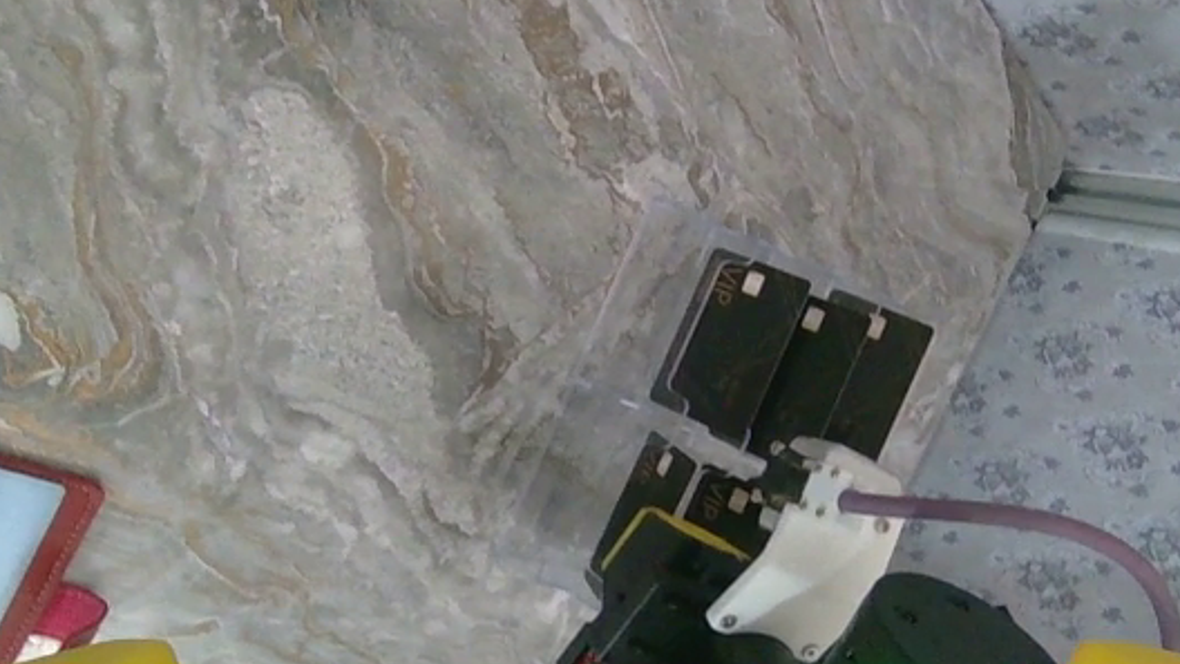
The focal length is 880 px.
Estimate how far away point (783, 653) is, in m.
0.320
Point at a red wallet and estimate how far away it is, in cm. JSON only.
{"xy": [83, 497], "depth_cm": 32.1}
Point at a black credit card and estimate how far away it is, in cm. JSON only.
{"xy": [738, 325], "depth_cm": 43.0}
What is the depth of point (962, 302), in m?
0.653
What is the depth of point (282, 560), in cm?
38.0
